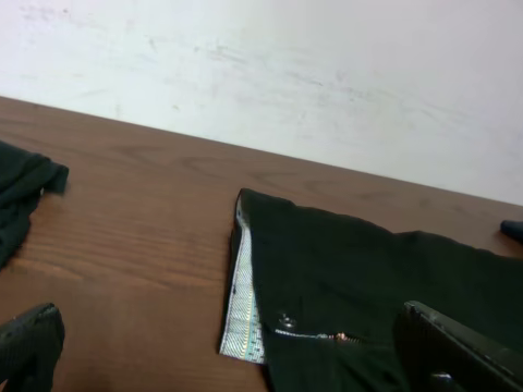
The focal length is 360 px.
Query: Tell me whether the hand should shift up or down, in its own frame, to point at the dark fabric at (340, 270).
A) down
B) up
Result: A
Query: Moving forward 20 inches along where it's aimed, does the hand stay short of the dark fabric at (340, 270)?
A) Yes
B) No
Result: B
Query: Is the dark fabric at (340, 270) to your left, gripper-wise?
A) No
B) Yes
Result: A
